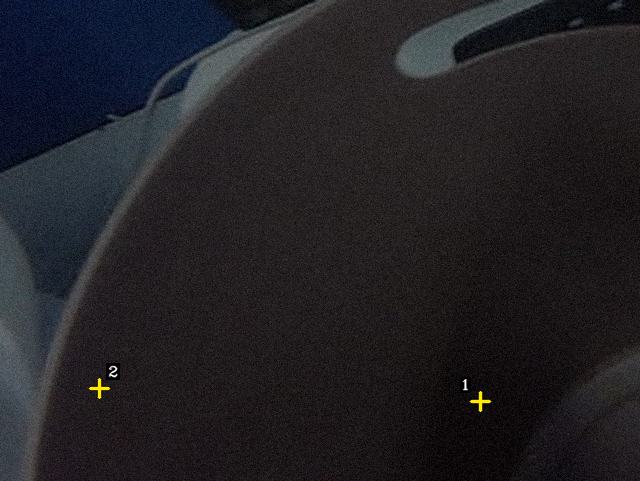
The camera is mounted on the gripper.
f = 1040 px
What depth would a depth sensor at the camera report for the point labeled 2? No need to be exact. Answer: 0.23 metres.
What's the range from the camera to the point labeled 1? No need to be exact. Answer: 0.36 metres.
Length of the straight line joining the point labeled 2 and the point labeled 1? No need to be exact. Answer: 0.17 metres.
